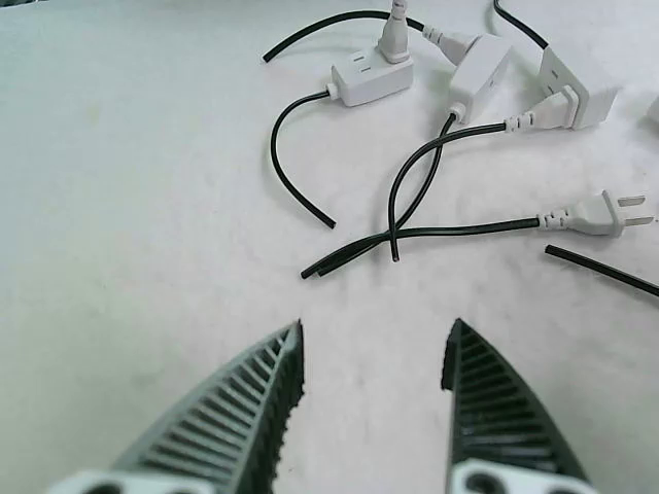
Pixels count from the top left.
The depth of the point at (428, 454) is 7.8 inches.
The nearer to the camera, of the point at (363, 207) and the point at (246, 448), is the point at (246, 448).
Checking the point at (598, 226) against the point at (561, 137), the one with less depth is the point at (598, 226).
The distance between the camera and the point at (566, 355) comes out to 8.3 inches.
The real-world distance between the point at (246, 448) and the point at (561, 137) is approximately 10.3 inches.
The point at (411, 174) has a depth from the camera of 10.8 inches.
